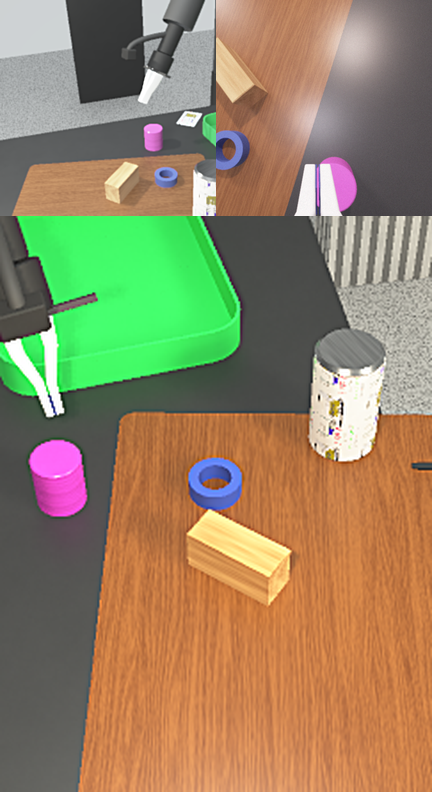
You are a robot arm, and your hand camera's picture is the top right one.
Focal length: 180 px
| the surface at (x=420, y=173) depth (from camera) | 235 millimeters |
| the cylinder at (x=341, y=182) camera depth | 186 millimeters |
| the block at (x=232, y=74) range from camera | 227 millimeters |
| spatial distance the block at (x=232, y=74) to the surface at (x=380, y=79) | 196 millimeters |
